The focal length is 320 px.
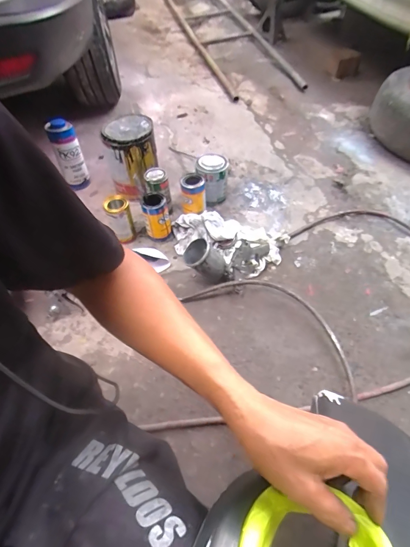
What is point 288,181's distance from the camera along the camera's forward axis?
1124 millimetres

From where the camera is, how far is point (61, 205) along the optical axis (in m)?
0.263

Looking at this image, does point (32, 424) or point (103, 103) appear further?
point (103, 103)

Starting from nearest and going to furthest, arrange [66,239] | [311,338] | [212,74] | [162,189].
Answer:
[66,239], [311,338], [162,189], [212,74]

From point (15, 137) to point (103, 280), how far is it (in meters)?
0.156

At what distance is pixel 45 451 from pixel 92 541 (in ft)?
0.305

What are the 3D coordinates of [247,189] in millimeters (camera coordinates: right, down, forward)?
(147, -290, 1126)

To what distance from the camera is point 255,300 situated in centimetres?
85.0

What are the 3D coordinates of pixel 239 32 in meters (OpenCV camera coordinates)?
(0.220, -1.529, 2.117)

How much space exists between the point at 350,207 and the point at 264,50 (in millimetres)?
1434

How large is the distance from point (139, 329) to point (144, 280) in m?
0.053

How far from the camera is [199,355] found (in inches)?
12.33

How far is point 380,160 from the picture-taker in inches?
48.09

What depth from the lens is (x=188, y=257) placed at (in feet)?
2.741

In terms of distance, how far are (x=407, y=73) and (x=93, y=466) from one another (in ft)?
5.761

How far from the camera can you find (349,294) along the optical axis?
33.79 inches

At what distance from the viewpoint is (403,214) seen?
3.332 feet

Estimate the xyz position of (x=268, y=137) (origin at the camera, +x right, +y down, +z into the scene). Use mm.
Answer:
(249, -528, 1280)

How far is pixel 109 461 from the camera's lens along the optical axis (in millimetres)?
315

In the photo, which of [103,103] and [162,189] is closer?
[162,189]

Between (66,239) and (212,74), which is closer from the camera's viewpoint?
(66,239)

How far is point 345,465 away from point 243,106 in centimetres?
152.6

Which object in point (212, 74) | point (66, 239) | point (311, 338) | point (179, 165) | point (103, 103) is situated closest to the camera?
point (66, 239)
